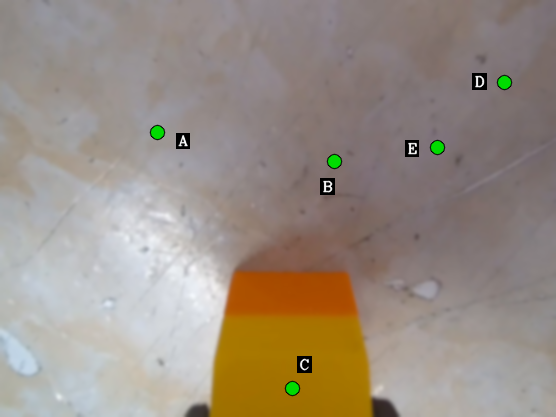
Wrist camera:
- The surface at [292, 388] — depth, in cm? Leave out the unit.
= 8.8
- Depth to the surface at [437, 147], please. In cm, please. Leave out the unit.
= 10.6
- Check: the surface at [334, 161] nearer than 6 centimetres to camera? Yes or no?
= no
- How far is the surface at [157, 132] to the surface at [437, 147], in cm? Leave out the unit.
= 6.8
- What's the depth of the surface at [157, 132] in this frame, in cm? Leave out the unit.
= 10.6
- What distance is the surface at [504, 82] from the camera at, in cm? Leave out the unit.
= 10.1
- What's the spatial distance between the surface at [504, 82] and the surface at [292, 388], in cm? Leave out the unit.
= 8.0
